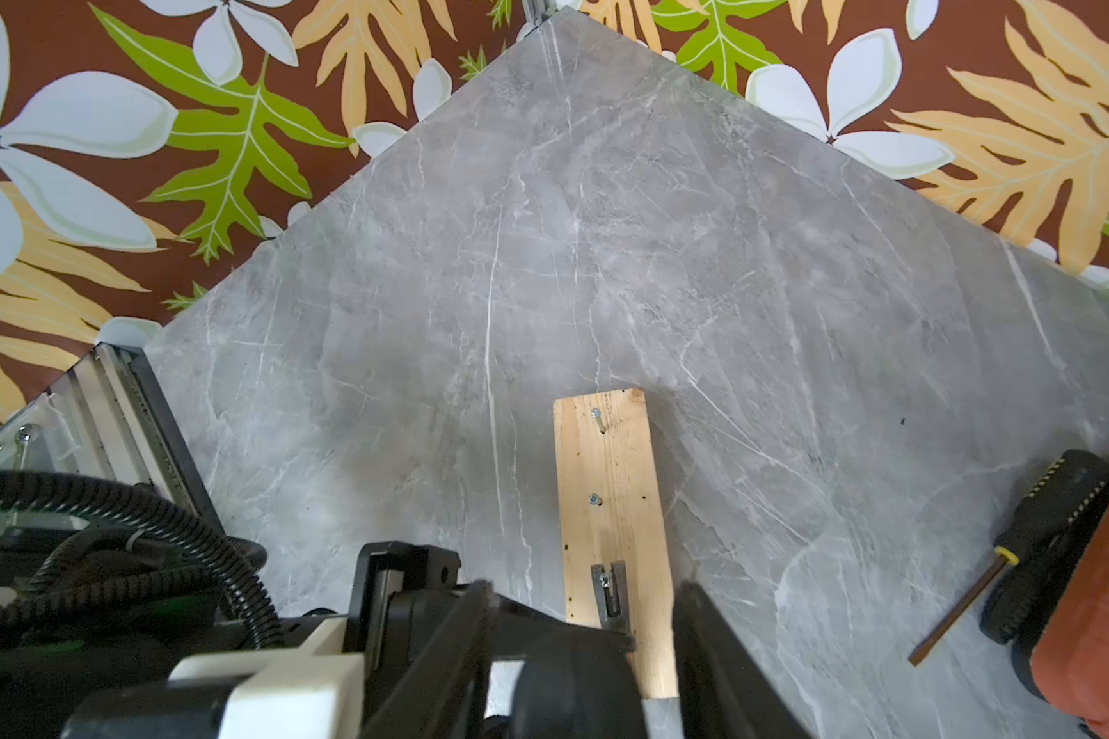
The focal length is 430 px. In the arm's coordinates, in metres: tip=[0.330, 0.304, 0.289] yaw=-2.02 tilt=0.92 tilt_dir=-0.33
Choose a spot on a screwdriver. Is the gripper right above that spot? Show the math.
Screwdriver: at (958, 614)
Going straight down, the gripper lands at: (630, 589)
Gap right in the picture ~ 0.229 m
Gap up in the picture ~ -0.013 m
Picture right, in the arm's axes = (cos(yaw), sin(yaw)) = (cos(-2.02), sin(-2.02)) = (-0.434, -0.901)
Picture up, in the arm's axes = (-sin(yaw), cos(yaw)) = (0.901, -0.434)
Move = gap right * picture right + gap up * picture up = 0.229 * (-0.434, -0.901) + (-0.013) * (0.901, -0.434) = (-0.111, -0.201) m
New position = tip + move = (0.330, 0.304) + (-0.111, -0.201) = (0.219, 0.103) m
Distance to move = sqrt((-0.111)**2 + (-0.201)**2) = 0.230 m
Lined up (within 0.02 m)? 0.230 >= 0.02, so no
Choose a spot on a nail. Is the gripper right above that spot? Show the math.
Nail: at (605, 579)
Going straight down, the gripper lands at: (630, 589)
Gap right in the picture ~ -0.017 m
Gap up in the picture ~ 0.005 m
Picture right, in the arm's axes = (cos(yaw), sin(yaw)) = (cos(-2.02), sin(-2.02)) = (-0.434, -0.901)
Picture up, in the arm's axes = (-sin(yaw), cos(yaw)) = (0.901, -0.434)
Move = gap right * picture right + gap up * picture up = -0.017 * (-0.434, -0.901) + 0.005 * (0.901, -0.434) = (0.012, 0.013) m
New position = tip + move = (0.330, 0.304) + (0.012, 0.013) = (0.342, 0.317) m
Distance to move = sqrt(0.012**2 + 0.013**2) = 0.018 m
Lined up (within 0.02 m)? 0.018 < 0.02, so yes
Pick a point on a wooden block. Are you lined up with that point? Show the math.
Wooden block: at (610, 482)
Going straight down, the gripper lands at: (630, 589)
Gap right in the picture ~ -0.012 m
Gap up in the picture ~ 0.070 m
Picture right, in the arm's axes = (cos(yaw), sin(yaw)) = (cos(-2.02), sin(-2.02)) = (-0.434, -0.901)
Picture up, in the arm's axes = (-sin(yaw), cos(yaw)) = (0.901, -0.434)
Move = gap right * picture right + gap up * picture up = -0.012 * (-0.434, -0.901) + 0.070 * (0.901, -0.434) = (0.068, -0.020) m
New position = tip + move = (0.330, 0.304) + (0.068, -0.020) = (0.398, 0.284) m
Distance to move = sqrt(0.068**2 + (-0.020)**2) = 0.071 m
Lined up (within 0.02 m)? 0.071 >= 0.02, so no
